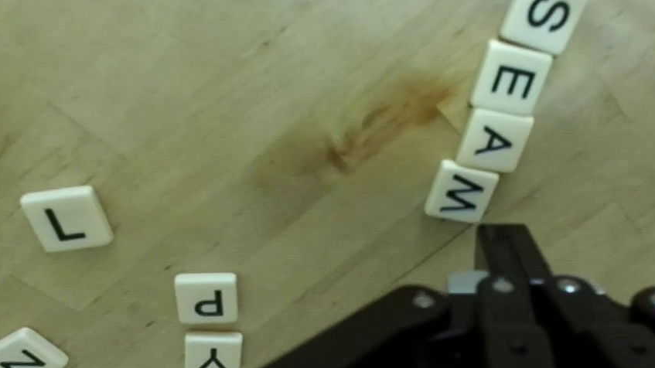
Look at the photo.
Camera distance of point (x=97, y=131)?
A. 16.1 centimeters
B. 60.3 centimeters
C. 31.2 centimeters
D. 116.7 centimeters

A. 16.1 centimeters

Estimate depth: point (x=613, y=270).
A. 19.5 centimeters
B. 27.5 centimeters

A. 19.5 centimeters

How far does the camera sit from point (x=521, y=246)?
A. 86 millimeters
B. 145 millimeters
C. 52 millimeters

B. 145 millimeters

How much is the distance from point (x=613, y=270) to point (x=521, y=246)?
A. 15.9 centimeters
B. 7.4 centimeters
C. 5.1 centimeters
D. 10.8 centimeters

B. 7.4 centimeters

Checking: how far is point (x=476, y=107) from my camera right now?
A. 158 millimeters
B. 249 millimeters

A. 158 millimeters

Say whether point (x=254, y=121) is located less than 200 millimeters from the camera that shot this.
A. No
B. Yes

B. Yes

